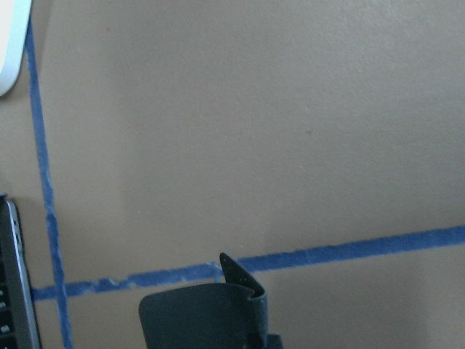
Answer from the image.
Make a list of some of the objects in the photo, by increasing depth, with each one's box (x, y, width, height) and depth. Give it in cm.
1. black keyboard: [0, 193, 40, 156], 25.1 cm
2. white plastic object: [0, 0, 31, 96], 26.4 cm

